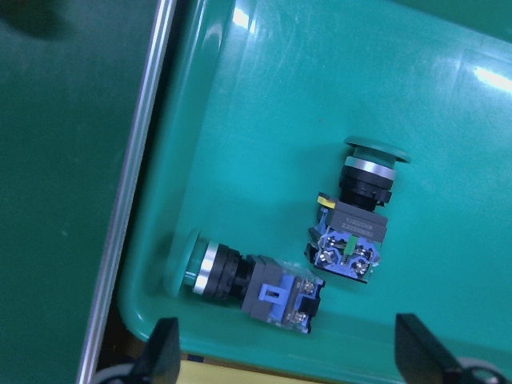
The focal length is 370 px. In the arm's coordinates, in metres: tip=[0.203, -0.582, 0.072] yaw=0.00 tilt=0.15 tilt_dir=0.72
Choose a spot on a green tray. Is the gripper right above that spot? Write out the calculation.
Green tray: pixel (276, 79)
Spot straight below the gripper: (272, 300)
Error right in the picture ≈ 0.009 m
Error up in the picture ≈ 0.125 m
Picture right, in the arm's axes = (cos(yaw), sin(yaw)) = (cos(0.00), sin(0.00)) = (1.000, 0.000)
Picture up, in the arm's axes = (-sin(yaw), cos(yaw)) = (0.000, 1.000)
Move = error right × picture right + error up × picture up = 0.009 × (1.000, 0.000) + 0.125 × (0.000, 1.000) = (0.009, 0.125) m
Goal = tip + move = (0.203, -0.582) + (0.009, 0.125) = (0.212, -0.457) m
Distance to move = √(0.009² + 0.125²) = 0.125 m
Lined up (within 0.02 m)? 0.125 ≥ 0.02, so no
